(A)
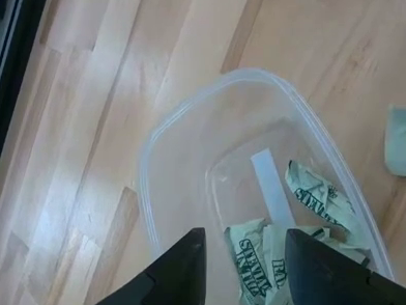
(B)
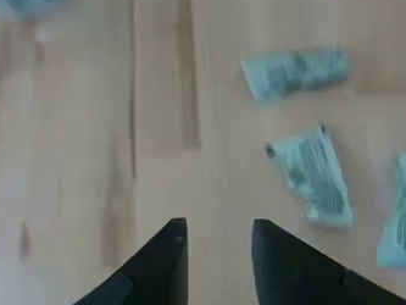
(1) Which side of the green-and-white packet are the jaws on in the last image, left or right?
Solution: Left
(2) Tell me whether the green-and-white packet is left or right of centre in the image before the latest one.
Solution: Right
